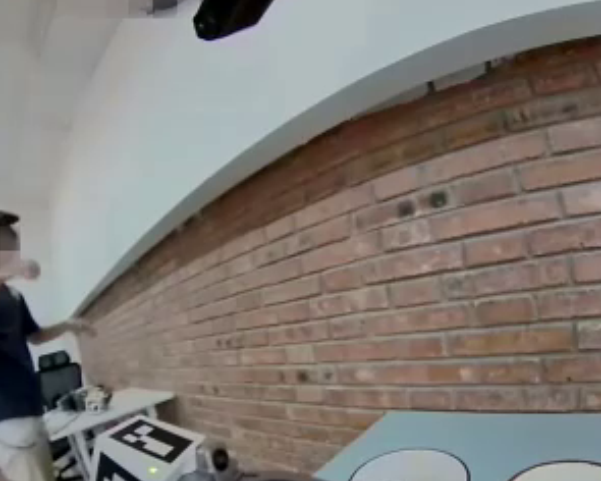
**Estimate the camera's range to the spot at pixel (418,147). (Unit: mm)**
617 mm

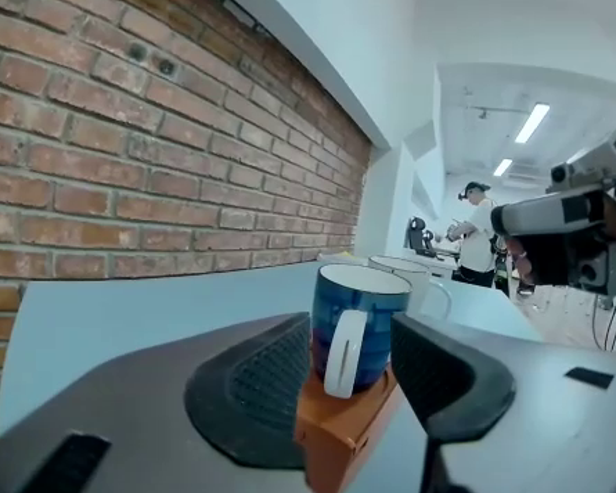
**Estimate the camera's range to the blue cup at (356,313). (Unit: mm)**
125 mm

